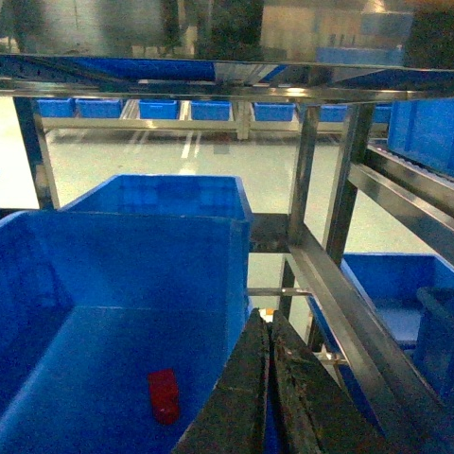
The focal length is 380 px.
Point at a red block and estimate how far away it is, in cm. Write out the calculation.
Position in the image: (162, 380)
Endpoints: (161, 370), (168, 424)
Apparent size = sqrt((168 - 161)^2 + (424 - 370)^2) = 54 px
Actual size ≈ 5.8 cm
Depth = focal length * actual size / apparent size = 380 * 5.8 / 54 = 40.8 cm
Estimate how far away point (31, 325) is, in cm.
55.7
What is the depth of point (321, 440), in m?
0.06
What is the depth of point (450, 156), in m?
0.76
